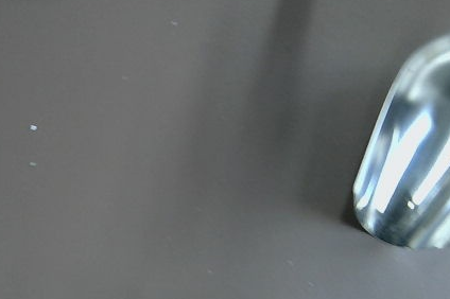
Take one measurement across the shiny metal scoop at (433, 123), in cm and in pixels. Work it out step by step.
True size ≈ 13.2 cm
Endpoints: (433, 41), (433, 246)
Size in the image = 246 − 41 = 205 px
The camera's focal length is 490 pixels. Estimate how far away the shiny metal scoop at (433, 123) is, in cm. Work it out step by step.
Depth = focal length × true size / size in the image = 490 × 13.2 / 205 = 31.6 cm
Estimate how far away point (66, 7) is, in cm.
38.4
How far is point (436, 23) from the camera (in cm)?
36.1
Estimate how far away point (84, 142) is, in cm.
35.9
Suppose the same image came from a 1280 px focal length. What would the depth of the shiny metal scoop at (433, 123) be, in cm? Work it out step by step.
Depth = focal length × true size / size in the image = 1280 × 13.2 / 205 = 82.4 cm
